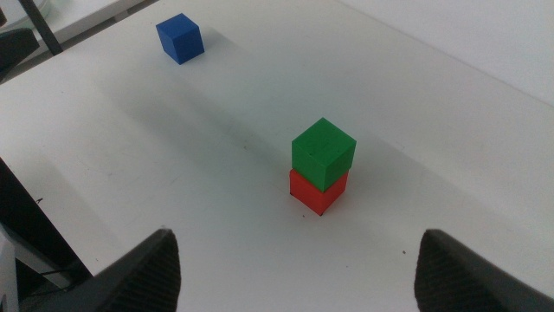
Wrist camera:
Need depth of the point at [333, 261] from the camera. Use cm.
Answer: 44.1
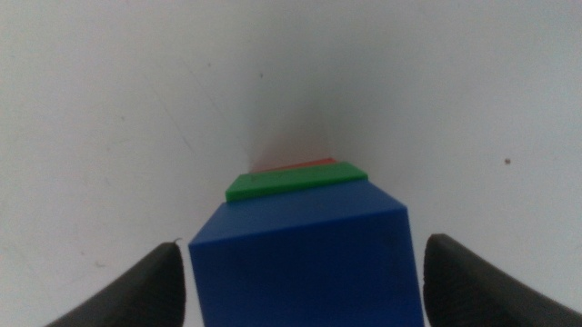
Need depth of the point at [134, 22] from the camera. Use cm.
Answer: 22.8
